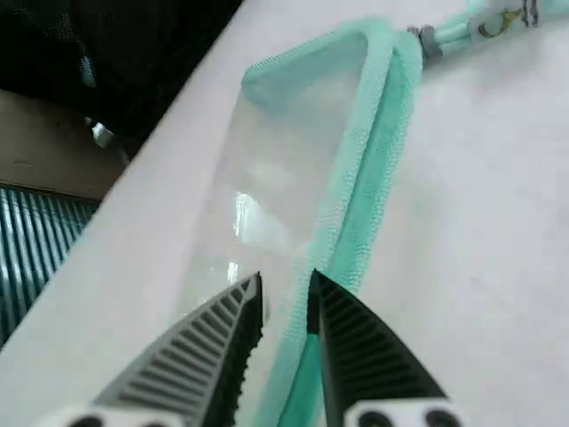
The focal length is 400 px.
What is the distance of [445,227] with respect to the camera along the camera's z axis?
0.191 metres

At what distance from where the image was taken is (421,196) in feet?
0.663

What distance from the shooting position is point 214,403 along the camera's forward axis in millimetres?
82

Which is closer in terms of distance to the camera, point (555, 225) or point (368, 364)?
point (368, 364)

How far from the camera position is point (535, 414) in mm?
152

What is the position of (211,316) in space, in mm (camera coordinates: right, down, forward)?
(-19, 27, 106)

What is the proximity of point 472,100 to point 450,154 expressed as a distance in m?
0.029

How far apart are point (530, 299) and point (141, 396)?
0.497 feet

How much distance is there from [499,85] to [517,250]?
0.079 metres

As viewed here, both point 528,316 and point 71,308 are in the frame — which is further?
point 71,308

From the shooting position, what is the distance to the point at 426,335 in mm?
184

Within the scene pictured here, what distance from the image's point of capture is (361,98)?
0.153 meters

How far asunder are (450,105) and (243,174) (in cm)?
14.5

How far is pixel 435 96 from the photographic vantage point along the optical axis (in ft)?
0.691

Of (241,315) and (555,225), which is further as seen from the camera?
(555,225)

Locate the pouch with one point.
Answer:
(294, 160)

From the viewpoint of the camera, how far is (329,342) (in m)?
0.098

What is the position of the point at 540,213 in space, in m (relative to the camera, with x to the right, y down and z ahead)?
(0.107, 0.000, 0.168)
